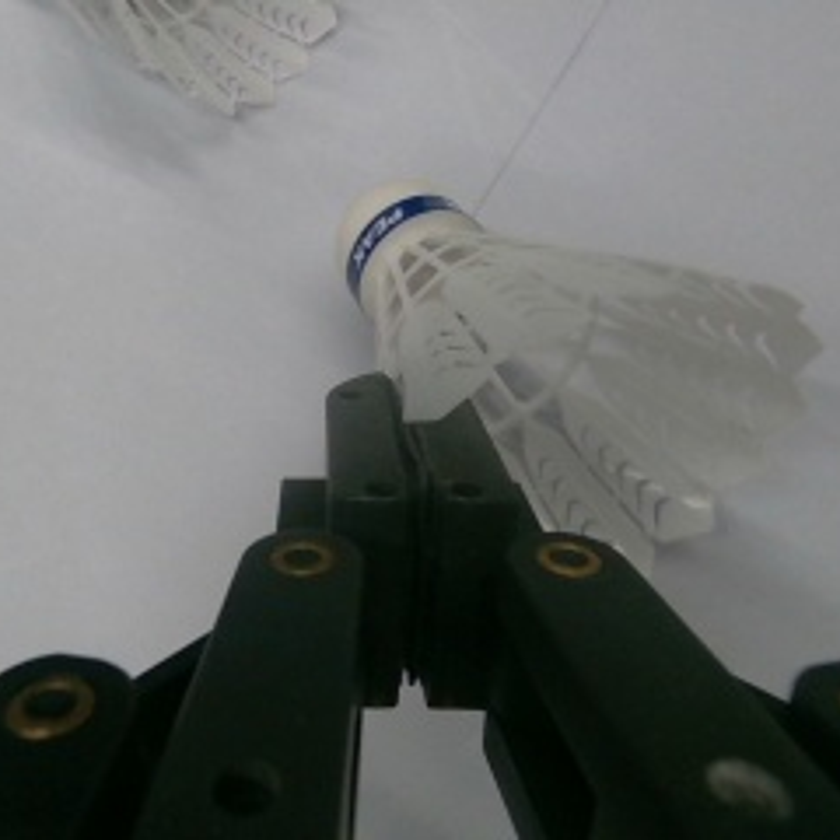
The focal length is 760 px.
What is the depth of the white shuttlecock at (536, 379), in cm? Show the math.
Real size ≈ 6.0 cm
Edges: (377, 335), (761, 443)
Apparent size = √((761 − 377)² + (443 − 335)²) = 399 px
Distance = focal length × real size ÷ apparent size = 760 × 6.0 ÷ 399 = 11.4 cm
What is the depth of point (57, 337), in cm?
17.2
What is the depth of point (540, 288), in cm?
11.2
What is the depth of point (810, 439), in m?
0.13
